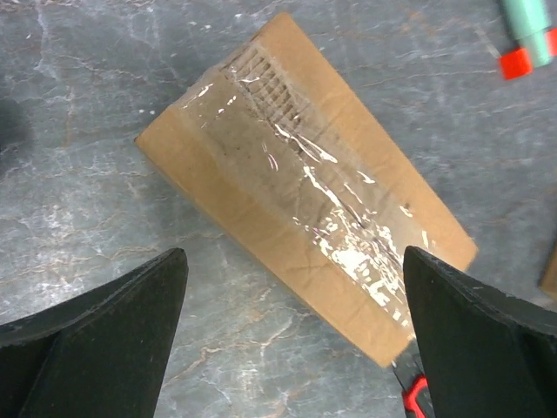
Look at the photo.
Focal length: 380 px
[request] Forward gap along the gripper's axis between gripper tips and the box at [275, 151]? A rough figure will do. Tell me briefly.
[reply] 6 cm more.
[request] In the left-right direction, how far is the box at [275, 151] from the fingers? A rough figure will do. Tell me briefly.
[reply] About 1 cm to the left, I think.
